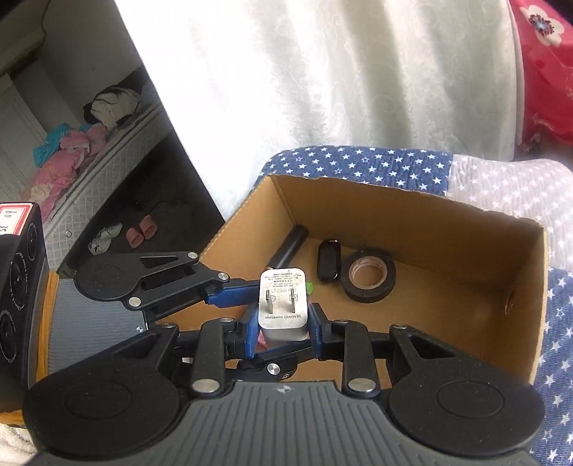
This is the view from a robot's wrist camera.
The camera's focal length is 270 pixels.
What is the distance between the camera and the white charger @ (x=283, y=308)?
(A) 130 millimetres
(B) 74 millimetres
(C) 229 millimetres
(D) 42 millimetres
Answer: A
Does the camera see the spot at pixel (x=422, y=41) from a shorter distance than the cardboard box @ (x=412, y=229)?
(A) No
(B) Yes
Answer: A
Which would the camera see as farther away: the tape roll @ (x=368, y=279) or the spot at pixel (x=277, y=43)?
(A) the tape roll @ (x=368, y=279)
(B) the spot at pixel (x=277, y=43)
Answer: B
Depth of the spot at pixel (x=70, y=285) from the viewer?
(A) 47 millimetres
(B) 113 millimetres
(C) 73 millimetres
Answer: B
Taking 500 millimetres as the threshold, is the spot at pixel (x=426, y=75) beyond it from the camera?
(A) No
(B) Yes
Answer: B
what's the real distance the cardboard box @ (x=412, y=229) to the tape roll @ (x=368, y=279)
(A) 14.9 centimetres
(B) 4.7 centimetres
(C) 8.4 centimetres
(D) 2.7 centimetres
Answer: C
